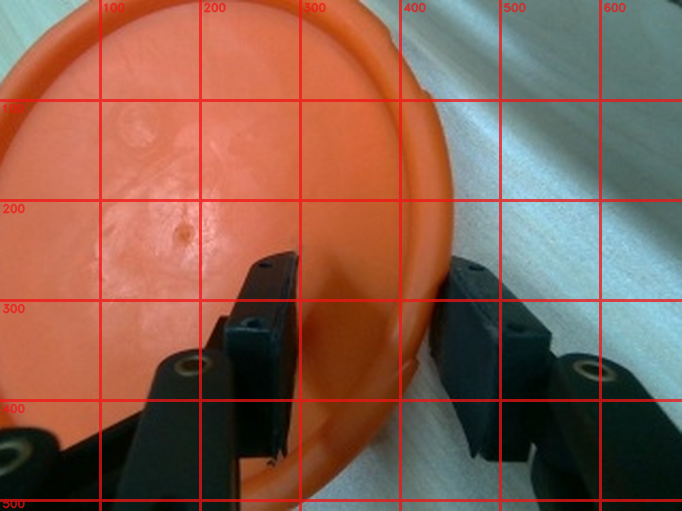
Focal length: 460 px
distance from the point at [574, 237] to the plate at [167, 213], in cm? around 9.7 cm
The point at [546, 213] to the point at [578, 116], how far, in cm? around 2.5 cm
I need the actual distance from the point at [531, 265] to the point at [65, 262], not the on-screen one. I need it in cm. around 11.9 cm
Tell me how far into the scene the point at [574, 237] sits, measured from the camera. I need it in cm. around 10.8 cm
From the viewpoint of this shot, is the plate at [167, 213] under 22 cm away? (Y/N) Y
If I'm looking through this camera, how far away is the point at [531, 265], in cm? around 10.9 cm
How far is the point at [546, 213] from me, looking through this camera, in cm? around 11.0 cm
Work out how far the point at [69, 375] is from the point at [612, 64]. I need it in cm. around 15.1 cm
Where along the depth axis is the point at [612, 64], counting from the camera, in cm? around 11.2 cm
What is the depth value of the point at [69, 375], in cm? around 11.0 cm
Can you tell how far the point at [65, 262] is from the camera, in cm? around 12.0 cm
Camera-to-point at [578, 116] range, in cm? around 11.2 cm
